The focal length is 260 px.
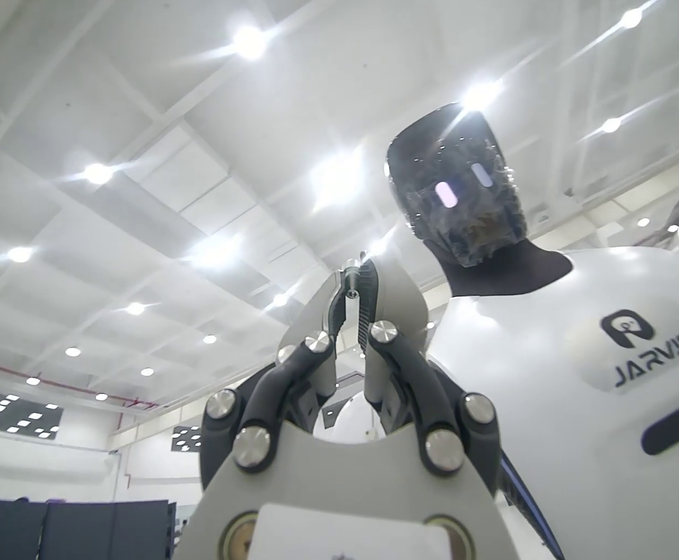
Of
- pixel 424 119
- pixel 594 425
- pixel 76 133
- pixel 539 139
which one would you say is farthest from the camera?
pixel 539 139

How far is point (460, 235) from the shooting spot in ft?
1.10

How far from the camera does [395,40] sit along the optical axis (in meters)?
2.48

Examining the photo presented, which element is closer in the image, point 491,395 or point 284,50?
point 491,395

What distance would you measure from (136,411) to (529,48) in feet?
32.98

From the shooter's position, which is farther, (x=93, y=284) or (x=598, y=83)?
(x=93, y=284)

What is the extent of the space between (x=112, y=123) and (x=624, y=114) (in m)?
6.33

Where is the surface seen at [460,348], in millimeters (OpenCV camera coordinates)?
(137, 75, 290)

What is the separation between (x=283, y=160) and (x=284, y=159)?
2.5cm

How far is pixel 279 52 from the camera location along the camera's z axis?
2516 mm

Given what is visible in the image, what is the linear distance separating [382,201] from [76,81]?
3.88 metres

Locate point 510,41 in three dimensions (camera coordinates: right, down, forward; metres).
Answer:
(1.824, -2.534, 2.468)

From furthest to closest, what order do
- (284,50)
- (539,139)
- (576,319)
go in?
(539,139) → (284,50) → (576,319)

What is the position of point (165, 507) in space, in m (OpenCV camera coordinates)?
(-1.921, 2.532, 2.770)

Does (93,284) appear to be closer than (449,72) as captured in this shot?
No

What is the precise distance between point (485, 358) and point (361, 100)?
341.0cm

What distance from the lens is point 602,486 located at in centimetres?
17.4

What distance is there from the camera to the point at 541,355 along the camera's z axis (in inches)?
8.67

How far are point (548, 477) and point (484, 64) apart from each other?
3.81 metres

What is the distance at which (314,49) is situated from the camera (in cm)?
252.4

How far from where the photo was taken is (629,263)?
239 millimetres

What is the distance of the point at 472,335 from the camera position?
0.941 ft

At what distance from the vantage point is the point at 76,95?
2.52m
